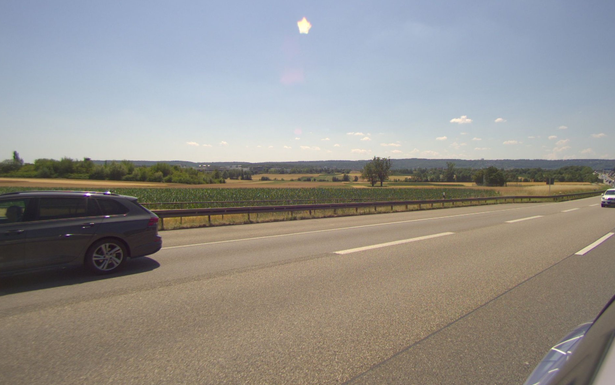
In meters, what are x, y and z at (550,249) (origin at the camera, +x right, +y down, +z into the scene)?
(6.00, 1.36, 8.16)

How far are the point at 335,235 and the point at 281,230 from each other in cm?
225

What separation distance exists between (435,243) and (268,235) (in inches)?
199

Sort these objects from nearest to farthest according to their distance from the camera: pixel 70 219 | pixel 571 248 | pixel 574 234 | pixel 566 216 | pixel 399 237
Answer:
pixel 70 219
pixel 571 248
pixel 399 237
pixel 574 234
pixel 566 216

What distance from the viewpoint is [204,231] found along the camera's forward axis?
11.6m

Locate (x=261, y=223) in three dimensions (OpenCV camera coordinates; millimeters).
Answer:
(-2071, 1318, 14639)

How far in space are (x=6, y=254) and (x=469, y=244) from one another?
9965 mm

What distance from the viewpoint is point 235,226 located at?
13.2m

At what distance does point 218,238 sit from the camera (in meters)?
10.1

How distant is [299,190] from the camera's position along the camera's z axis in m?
42.7

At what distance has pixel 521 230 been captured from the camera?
38.6ft

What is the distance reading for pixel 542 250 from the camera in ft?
26.5

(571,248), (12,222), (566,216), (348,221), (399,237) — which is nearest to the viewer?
(12,222)

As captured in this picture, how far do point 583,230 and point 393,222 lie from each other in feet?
22.1

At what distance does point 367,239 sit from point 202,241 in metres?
4.84

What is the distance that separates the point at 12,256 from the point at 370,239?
8115 millimetres

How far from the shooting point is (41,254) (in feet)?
16.8

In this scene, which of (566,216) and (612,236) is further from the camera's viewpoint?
(566,216)

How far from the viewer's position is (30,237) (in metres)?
5.06

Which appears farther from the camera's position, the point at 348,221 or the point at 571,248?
the point at 348,221

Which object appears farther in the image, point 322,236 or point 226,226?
point 226,226

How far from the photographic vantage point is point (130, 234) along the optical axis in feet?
19.7

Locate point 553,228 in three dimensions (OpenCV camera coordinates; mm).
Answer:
(9508, 1310, 12759)
